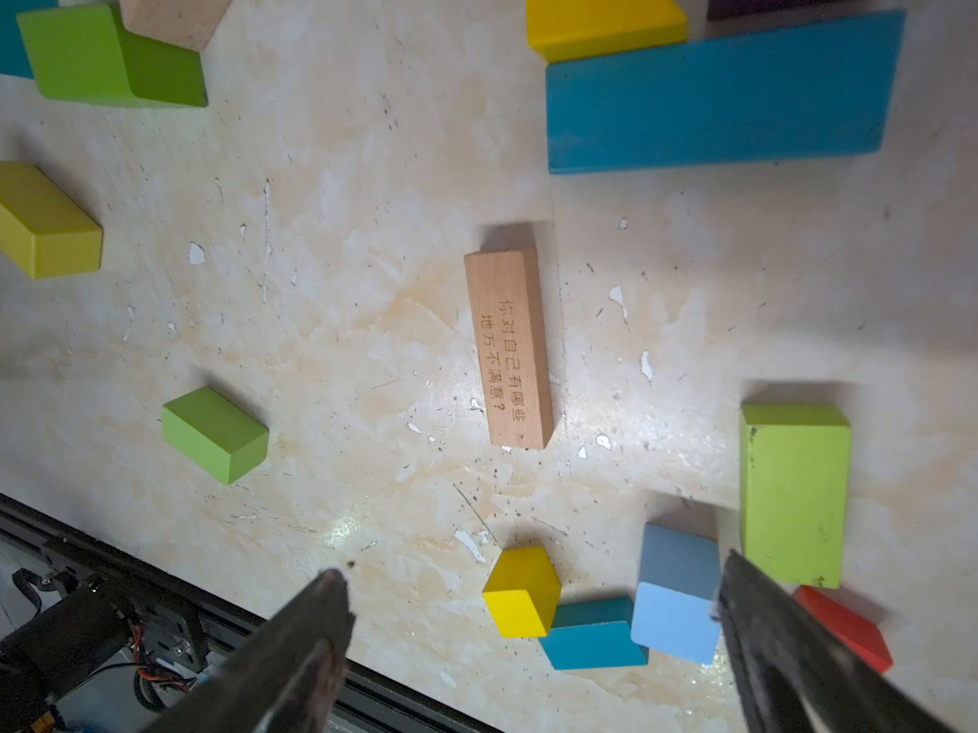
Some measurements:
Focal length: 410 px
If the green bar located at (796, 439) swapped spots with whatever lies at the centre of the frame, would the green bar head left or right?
left
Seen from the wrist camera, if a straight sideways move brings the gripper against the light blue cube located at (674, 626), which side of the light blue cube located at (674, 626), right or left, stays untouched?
right
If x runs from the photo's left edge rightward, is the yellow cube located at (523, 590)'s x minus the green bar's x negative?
yes
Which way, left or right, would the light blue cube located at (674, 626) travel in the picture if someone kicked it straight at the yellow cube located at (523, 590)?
left
